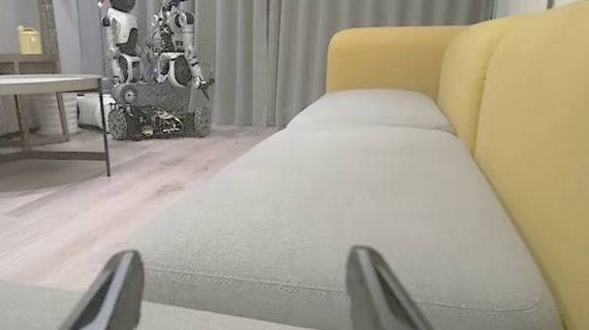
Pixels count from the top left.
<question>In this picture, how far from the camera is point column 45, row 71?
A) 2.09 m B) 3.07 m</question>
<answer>B</answer>
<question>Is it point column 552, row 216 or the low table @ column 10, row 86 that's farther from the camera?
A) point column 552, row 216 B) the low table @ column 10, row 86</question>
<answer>B</answer>
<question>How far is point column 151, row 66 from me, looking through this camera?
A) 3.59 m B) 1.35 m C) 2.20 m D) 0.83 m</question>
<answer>A</answer>
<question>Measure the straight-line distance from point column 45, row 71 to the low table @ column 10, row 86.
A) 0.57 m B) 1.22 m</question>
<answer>B</answer>
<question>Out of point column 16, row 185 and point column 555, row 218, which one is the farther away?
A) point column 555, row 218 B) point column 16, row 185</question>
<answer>B</answer>
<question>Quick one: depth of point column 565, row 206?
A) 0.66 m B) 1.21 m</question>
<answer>A</answer>
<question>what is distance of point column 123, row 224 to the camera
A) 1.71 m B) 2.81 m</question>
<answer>A</answer>
